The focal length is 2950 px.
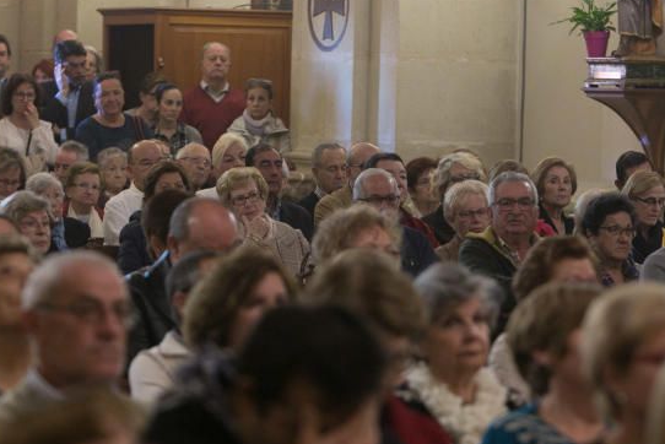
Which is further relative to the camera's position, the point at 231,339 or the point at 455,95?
the point at 455,95

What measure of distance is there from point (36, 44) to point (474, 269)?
13.6m

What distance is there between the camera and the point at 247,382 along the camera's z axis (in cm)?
445

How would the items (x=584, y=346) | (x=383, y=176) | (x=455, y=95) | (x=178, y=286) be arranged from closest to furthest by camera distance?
(x=584, y=346)
(x=178, y=286)
(x=383, y=176)
(x=455, y=95)

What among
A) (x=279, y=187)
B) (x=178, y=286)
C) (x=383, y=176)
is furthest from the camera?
(x=279, y=187)

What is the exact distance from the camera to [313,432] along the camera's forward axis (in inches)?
174

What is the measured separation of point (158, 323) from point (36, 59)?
15341 mm

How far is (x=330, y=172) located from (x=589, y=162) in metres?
5.21

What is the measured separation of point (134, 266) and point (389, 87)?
8361 mm

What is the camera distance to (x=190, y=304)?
5977 mm

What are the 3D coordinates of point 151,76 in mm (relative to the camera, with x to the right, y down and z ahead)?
(-1160, -932, 18903)

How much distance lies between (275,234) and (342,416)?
7498 mm

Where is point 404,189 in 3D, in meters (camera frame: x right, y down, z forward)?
(0.33, -0.15, 13.53)

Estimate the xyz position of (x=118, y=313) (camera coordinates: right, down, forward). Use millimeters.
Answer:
(-399, 170, 5500)

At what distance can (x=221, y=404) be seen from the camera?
186 inches

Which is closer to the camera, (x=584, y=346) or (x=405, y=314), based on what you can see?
(x=584, y=346)

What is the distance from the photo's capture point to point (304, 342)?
4.38m

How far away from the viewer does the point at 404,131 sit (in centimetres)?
1915

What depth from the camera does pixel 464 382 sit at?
6543 mm

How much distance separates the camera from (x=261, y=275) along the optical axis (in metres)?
5.97

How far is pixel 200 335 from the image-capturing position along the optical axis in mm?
5957

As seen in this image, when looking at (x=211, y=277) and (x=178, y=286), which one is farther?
(x=178, y=286)

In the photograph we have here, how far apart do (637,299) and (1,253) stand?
2.23 metres
